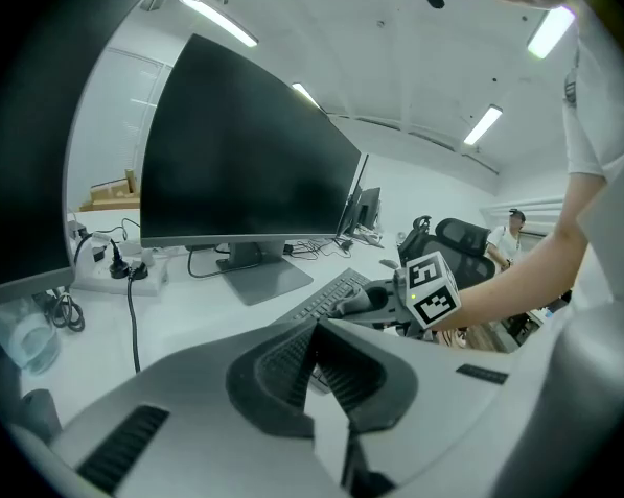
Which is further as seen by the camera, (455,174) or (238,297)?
(455,174)

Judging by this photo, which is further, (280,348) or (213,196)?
(213,196)

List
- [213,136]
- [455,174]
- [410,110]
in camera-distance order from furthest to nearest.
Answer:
1. [455,174]
2. [410,110]
3. [213,136]

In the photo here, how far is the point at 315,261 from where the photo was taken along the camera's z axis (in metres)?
0.601

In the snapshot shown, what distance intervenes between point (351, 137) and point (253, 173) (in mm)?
4648

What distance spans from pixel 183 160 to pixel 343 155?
403 millimetres

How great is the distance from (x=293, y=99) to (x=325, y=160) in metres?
0.170

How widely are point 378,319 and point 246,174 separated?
1.080ft

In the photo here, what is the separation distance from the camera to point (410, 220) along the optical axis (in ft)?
11.058

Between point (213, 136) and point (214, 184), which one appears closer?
point (213, 136)

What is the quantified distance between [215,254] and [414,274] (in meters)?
0.494

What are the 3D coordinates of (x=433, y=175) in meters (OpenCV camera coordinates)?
(2.921, -1.745, 3.010)

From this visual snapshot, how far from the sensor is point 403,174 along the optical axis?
129.64 inches

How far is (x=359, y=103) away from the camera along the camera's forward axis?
112.63 inches

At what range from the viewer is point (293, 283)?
1.341 feet

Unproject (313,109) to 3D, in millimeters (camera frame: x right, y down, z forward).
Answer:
(1, -305, 273)

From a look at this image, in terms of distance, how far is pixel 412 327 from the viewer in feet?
0.674

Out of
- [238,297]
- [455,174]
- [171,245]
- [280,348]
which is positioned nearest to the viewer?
[280,348]

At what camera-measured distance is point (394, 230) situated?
139.39 inches

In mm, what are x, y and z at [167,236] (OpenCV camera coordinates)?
(-221, -17, 192)

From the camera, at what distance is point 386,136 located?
130.41 inches

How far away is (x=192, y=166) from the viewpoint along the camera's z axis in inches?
7.10

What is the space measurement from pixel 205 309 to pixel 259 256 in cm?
20.4
